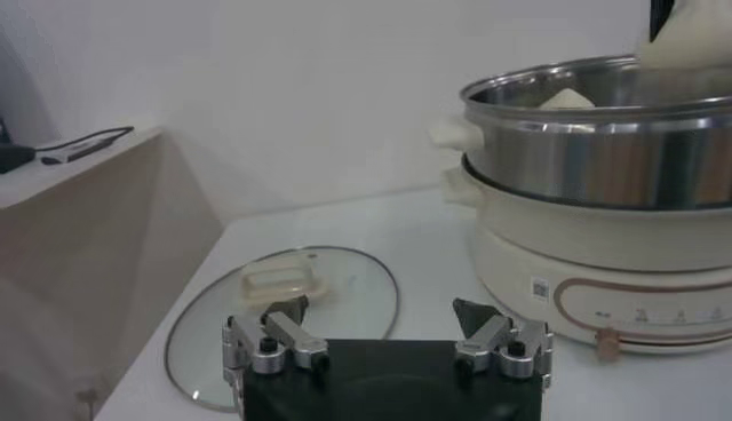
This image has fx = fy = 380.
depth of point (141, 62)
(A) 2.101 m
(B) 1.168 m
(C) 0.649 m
C
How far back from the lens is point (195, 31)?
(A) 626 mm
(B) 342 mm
A
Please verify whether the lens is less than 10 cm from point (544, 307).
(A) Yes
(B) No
B
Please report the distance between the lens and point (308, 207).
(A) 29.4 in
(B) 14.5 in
A
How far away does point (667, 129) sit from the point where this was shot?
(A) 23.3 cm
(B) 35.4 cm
A
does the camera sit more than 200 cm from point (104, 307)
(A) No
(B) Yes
A
